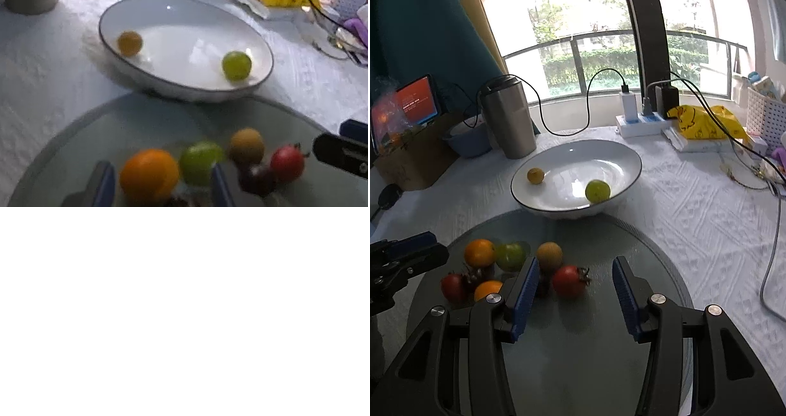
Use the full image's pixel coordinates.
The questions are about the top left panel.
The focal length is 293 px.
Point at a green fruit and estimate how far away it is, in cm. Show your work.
Position in the image: (236, 66)
Edge pixels: (221, 68), (252, 64)
Size in pixels = √((252 − 221)² + (68 − 64)²) = 31 px
Real size ≈ 2.9 cm
Distance from the camera = focal length × real size / size in pixels = 293 × 2.9 / 31 = 27.4 cm
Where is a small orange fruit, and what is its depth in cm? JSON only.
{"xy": [130, 43], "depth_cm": 26.2}
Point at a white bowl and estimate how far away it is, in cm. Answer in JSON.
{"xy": [196, 19], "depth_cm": 34.6}
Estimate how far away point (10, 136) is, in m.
0.192
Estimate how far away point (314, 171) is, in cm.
22.1
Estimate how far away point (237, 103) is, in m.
0.267
